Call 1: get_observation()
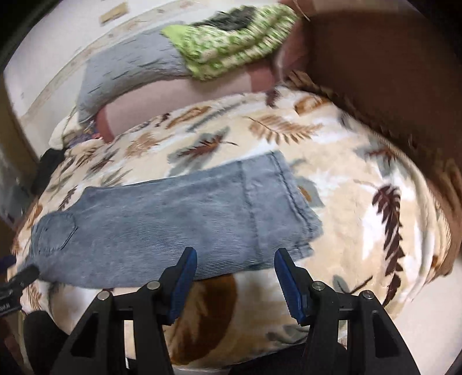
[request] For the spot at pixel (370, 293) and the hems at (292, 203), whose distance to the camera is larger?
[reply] the hems at (292, 203)
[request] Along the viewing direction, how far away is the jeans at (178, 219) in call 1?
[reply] approx. 21.5 cm
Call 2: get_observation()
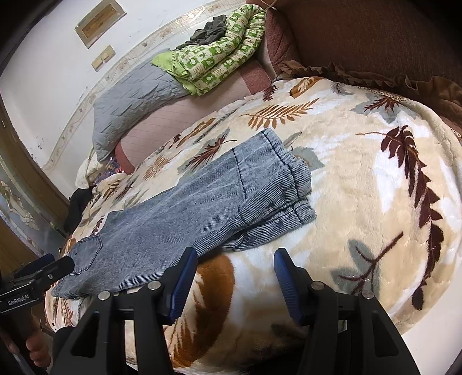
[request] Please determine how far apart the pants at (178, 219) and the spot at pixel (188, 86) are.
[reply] approx. 56.4 cm
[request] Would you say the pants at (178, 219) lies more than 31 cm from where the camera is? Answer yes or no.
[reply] no
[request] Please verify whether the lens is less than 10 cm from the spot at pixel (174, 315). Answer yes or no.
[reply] yes
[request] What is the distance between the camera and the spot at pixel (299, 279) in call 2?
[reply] approx. 7.6 cm
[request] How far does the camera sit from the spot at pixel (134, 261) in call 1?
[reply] approx. 18.9 cm
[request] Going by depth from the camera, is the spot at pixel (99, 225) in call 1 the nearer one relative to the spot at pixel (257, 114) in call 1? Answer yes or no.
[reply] yes
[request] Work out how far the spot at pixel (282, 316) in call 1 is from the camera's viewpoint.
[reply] approx. 13.1 cm
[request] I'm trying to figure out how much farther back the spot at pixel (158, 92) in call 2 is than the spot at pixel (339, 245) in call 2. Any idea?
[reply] approx. 50.8 cm
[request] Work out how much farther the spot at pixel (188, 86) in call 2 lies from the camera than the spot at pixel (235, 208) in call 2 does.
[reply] approx. 40.9 cm
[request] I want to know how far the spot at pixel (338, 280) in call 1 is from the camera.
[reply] approx. 13.7 cm
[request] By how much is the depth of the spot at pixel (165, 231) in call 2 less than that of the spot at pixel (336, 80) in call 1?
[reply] 22.6 cm
